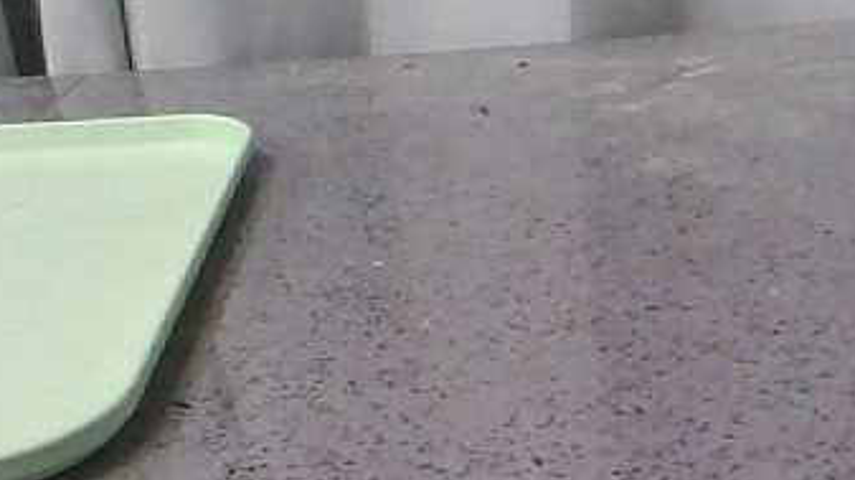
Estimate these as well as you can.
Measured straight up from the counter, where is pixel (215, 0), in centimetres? 3.0
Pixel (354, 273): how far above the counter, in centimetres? 0.0
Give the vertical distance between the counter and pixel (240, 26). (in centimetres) 1.6
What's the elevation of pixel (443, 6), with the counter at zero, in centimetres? 1.8
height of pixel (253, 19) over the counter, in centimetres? 1.8
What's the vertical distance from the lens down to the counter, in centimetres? 16.1
